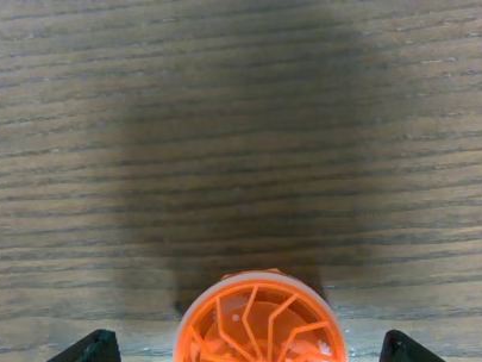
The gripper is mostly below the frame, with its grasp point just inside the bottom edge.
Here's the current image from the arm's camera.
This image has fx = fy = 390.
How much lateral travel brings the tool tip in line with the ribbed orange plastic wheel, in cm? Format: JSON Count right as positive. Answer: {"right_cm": 0.6}
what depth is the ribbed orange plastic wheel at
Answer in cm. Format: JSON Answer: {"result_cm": 10.9}
